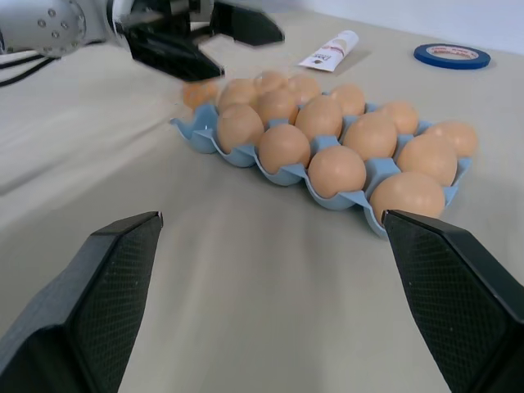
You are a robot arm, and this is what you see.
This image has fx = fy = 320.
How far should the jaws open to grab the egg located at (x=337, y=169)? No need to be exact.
about 39 mm
